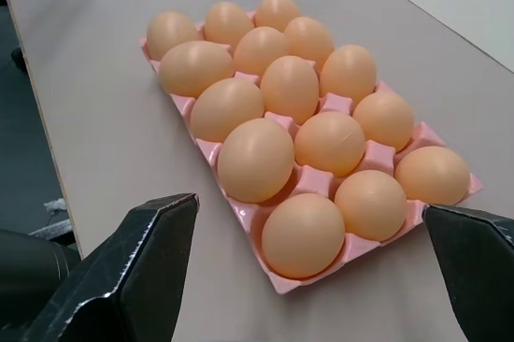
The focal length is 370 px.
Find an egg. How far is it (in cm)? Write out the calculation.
Pixel: (303, 232)
Opposite edges: (303, 193), (303, 277)
Apparent size = 277 − 193 = 84 px
Actual size ≈ 4.1 cm
Distance from the camera = focal length × actual size ÷ apparent size = 370 × 4.1 ÷ 84 = 18.1 cm
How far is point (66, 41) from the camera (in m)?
0.328
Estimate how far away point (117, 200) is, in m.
0.222
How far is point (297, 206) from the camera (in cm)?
18.1
